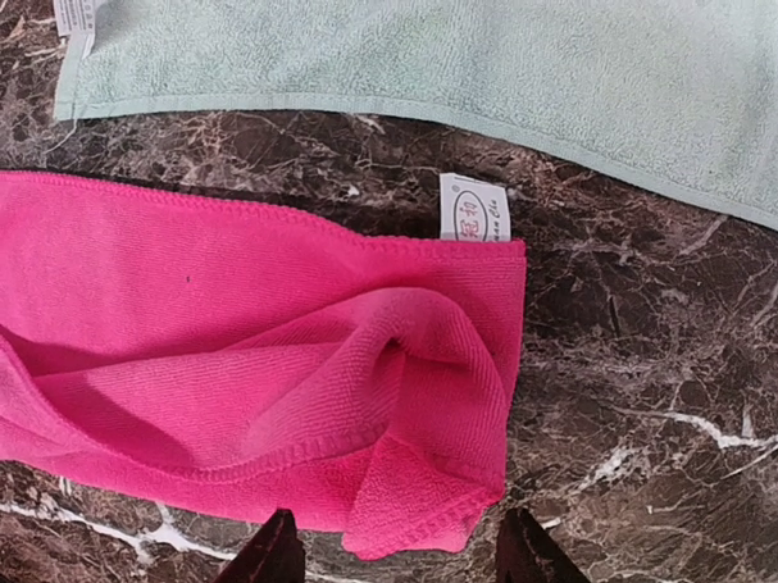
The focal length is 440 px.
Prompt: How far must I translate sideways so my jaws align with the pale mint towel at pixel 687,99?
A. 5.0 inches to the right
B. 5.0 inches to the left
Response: A

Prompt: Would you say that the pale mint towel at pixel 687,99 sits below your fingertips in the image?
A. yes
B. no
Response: B

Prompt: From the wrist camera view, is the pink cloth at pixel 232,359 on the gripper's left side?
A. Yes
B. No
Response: A

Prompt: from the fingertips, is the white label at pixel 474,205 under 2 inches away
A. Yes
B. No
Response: B

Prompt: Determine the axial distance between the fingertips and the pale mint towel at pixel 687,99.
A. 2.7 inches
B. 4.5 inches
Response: B

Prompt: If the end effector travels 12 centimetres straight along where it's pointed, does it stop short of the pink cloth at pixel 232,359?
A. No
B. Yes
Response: A

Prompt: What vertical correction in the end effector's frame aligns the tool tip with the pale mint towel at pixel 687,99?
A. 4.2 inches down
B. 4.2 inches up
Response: B

